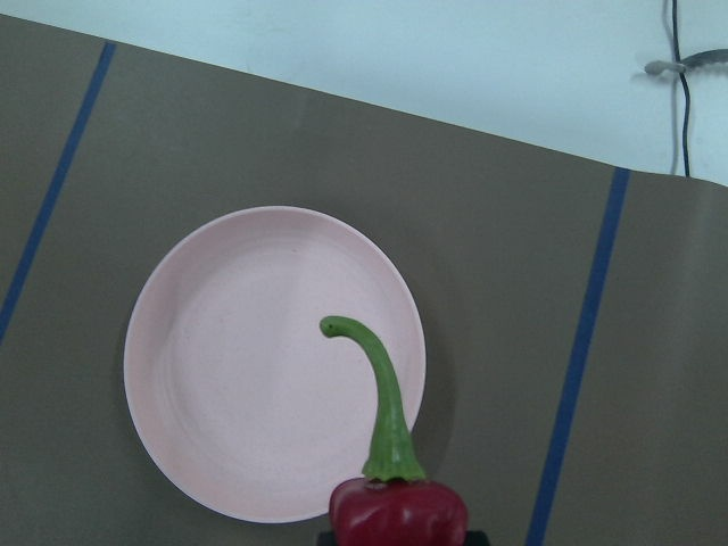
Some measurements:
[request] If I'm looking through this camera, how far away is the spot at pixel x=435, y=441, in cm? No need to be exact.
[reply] That's 35 cm.
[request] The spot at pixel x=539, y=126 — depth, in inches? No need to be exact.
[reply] It's about 19 in away.
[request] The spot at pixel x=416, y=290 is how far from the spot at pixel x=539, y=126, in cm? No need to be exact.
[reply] Estimated: 22 cm.
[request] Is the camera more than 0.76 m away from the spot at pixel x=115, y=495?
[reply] no
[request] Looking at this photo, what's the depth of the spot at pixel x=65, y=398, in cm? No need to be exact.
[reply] 38 cm, roughly.
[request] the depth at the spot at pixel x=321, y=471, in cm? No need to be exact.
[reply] It's roughly 35 cm from the lens.
